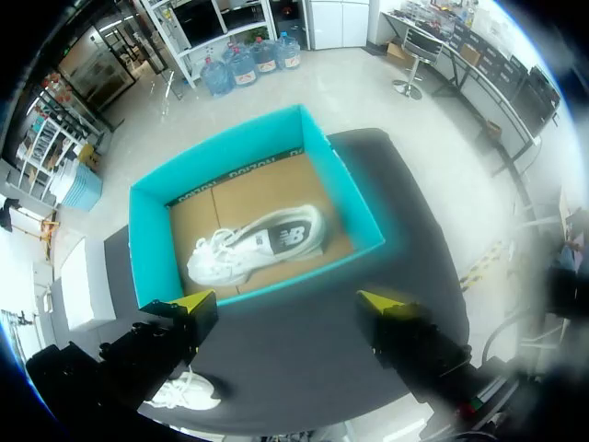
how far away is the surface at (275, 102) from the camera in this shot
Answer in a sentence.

That's 5.1 feet.

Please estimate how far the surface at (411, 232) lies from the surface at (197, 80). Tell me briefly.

roughly 9.6 feet

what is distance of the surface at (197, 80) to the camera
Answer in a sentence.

That's 6.3 feet.

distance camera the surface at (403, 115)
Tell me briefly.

About 4.5 feet.

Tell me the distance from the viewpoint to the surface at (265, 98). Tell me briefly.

Depth: 5.2 feet.

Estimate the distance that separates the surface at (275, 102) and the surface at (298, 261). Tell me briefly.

About 5.5 feet apart.

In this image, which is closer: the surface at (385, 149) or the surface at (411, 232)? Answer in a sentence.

It's the surface at (411, 232).

